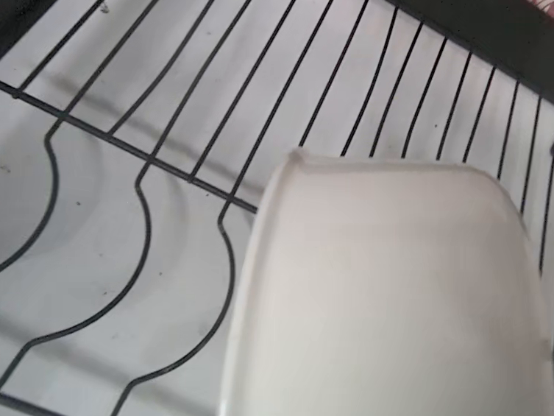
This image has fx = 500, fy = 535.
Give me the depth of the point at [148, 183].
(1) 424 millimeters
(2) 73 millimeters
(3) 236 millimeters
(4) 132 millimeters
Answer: (3) 236 millimeters
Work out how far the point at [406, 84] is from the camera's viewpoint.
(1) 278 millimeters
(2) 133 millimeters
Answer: (1) 278 millimeters
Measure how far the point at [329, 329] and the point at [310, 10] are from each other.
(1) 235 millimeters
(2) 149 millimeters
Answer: (1) 235 millimeters
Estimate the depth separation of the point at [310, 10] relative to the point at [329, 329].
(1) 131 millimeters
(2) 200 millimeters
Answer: (2) 200 millimeters
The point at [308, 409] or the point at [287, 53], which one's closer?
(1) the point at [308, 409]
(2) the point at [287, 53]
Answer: (1) the point at [308, 409]
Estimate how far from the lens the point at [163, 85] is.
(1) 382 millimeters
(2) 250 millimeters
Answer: (2) 250 millimeters
